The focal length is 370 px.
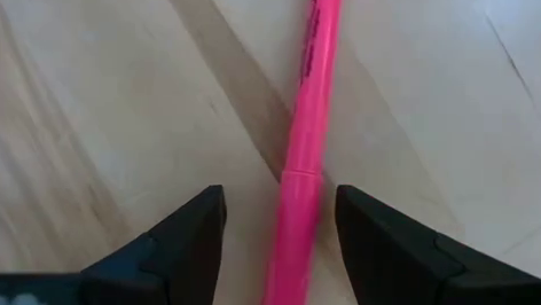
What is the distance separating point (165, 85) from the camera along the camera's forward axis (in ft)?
0.35

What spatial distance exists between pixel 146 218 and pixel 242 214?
2.8 centimetres

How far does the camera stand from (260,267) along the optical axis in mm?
111

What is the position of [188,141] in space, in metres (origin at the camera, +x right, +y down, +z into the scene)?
(-0.024, -0.003, 0.109)

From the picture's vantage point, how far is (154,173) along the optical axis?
107 millimetres

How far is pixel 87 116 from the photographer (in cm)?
10.4

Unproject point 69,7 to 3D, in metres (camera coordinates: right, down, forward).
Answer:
(-0.059, -0.043, 0.104)

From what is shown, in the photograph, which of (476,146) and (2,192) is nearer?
(2,192)

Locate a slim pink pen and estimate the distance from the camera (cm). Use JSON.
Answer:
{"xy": [302, 148], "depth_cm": 10.4}

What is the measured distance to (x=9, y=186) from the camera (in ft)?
0.33

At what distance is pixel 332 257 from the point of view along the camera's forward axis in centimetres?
11.4

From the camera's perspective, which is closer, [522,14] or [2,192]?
[2,192]

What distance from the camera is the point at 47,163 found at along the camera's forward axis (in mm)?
102

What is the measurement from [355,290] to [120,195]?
2.69 inches

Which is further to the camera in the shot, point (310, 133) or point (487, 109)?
point (487, 109)

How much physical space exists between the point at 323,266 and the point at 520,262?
6.5 centimetres

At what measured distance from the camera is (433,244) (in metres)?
0.07
